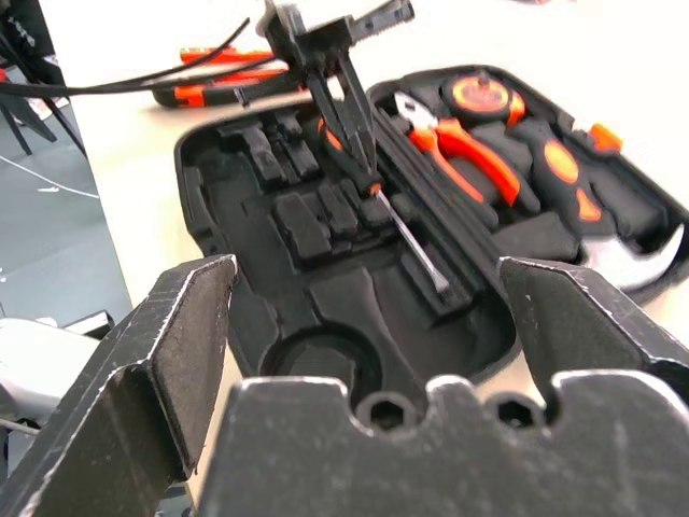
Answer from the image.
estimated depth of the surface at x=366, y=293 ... 0.23 metres
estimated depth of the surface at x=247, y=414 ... 0.05 metres
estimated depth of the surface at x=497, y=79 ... 0.36 metres
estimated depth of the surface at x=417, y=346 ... 0.22 metres
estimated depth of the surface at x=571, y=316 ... 0.07 metres
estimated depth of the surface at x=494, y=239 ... 0.25 metres
